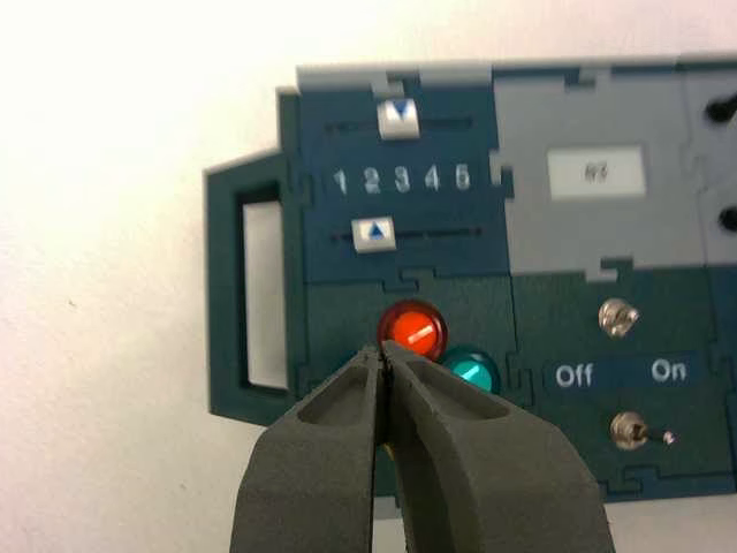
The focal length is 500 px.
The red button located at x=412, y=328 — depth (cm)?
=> 23.3 cm
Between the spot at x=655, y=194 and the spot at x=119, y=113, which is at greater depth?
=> the spot at x=119, y=113
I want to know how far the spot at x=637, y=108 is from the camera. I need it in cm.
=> 26.3 cm
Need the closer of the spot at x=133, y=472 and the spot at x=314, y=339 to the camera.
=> the spot at x=314, y=339
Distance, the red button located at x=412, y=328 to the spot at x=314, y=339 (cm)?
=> 4.7 cm
